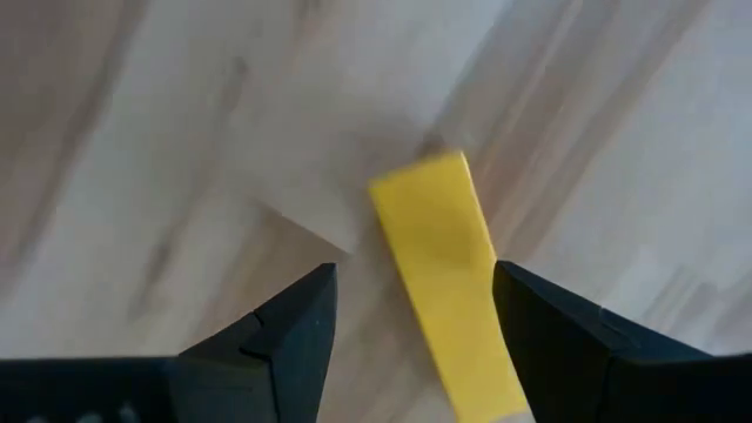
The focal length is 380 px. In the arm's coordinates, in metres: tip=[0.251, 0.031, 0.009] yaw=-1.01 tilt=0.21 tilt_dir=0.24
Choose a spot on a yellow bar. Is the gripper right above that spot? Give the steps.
Yellow bar: at (444, 274)
Going straight down, the gripper lands at: (416, 270)
Offset right in the picture: about 0.008 m
Offset up in the picture: about -0.002 m
Picture right, in the arm's axes = (cos(yaw), sin(yaw)) = (cos(-1.01), sin(-1.01)) = (0.532, -0.847)
Picture up, in the arm's axes = (-sin(yaw), cos(yaw)) = (0.847, 0.532)
Move = offset right * picture right + offset up * picture up = 0.008 * (0.532, -0.847) + (-0.002) * (0.847, 0.532) = (0.003, -0.008) m
Goal = tip + move = (0.251, 0.031) + (0.003, -0.008) = (0.254, 0.023) m
Distance to move = sqrt(0.003^2 + (-0.008)^2) = 0.009 m
Lined up (within 0.02 m)? 0.009 < 0.02, so yes
